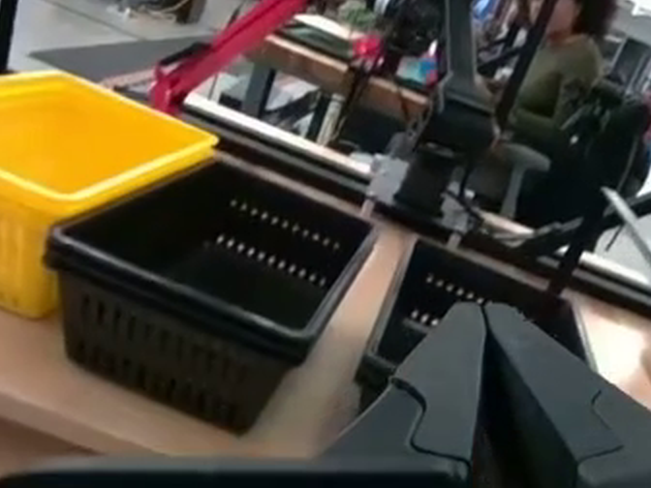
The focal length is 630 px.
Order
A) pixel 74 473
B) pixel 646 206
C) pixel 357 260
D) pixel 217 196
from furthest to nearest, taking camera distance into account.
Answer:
pixel 646 206, pixel 217 196, pixel 357 260, pixel 74 473

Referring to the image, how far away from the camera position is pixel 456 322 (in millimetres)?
93

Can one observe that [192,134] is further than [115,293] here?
Yes

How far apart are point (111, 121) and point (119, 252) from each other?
131mm

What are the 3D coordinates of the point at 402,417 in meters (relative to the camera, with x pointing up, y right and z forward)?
(-0.018, 0.008, 0.065)

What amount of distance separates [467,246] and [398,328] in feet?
1.22

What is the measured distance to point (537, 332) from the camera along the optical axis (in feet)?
0.29

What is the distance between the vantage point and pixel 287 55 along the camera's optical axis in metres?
1.79

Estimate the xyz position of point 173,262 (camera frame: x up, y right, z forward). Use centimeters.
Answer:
(-1.0, -8.6, 38.7)

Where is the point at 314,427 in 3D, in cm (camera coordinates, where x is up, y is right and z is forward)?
(-9.0, -0.4, 31.8)

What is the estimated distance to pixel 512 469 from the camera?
0.08 metres

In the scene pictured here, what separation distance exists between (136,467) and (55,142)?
1.399 feet

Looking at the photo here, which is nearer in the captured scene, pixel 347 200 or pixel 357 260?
pixel 357 260

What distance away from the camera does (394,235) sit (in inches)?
27.38

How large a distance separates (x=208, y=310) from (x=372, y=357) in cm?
7.0

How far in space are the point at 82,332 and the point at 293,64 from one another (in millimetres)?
1600

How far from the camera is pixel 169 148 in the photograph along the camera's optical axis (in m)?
0.41

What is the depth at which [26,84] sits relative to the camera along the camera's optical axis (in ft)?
1.30

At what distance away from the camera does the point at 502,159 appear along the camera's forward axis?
808mm

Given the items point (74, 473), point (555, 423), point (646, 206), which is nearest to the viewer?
point (74, 473)

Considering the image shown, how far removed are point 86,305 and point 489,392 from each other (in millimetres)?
231

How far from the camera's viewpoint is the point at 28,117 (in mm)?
406

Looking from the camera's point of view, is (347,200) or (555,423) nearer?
(555,423)
